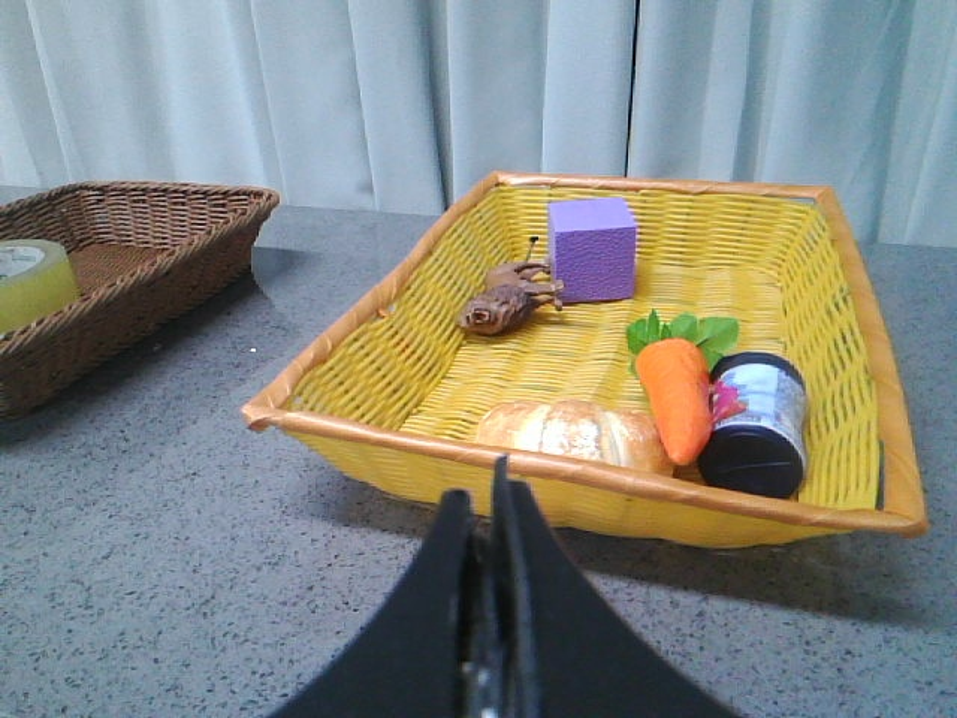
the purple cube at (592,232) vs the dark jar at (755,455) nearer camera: dark jar
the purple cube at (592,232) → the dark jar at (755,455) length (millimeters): 237
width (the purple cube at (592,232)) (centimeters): 6.3
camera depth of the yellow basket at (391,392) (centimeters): 44.2
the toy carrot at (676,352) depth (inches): 16.0
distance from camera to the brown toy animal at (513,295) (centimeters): 52.3
